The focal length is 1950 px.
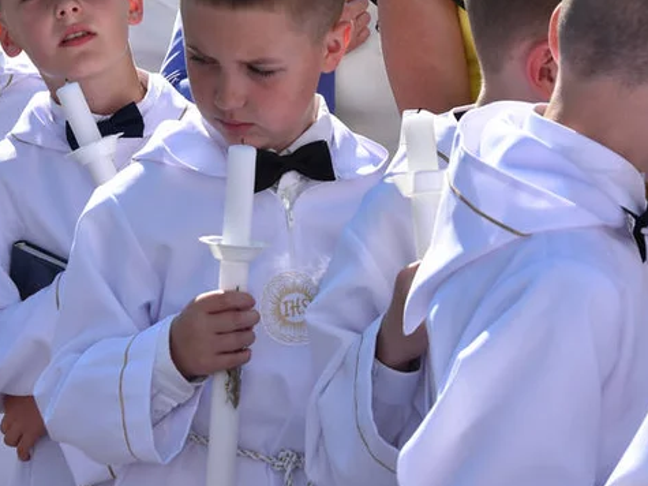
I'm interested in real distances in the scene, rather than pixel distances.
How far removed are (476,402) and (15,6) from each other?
2.09 meters

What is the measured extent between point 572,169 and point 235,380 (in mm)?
960

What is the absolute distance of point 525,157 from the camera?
2.50 metres

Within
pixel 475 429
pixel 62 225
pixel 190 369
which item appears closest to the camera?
pixel 475 429

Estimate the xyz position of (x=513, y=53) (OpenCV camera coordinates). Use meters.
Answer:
(0.29, -0.28, 2.93)

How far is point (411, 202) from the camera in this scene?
3.09m

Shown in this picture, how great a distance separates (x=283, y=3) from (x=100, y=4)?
0.88 m

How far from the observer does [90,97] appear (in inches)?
161

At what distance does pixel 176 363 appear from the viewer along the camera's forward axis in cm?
325

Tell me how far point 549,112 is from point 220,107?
0.95 m

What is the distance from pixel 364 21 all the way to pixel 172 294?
0.79m

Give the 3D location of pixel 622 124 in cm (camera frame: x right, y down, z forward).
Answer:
(38, -15, 249)

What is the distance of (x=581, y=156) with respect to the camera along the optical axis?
8.11 feet

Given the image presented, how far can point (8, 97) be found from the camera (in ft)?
16.1

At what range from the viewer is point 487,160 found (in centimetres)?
254

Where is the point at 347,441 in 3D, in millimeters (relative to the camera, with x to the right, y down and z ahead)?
(35, 298, 2932)

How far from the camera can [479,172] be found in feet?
8.35

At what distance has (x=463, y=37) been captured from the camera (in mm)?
3636

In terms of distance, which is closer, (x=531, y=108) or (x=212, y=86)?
(x=531, y=108)

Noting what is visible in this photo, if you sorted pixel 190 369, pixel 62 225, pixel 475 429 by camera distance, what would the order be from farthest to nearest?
pixel 62 225
pixel 190 369
pixel 475 429

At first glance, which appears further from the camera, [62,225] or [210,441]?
[62,225]

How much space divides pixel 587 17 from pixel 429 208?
607mm
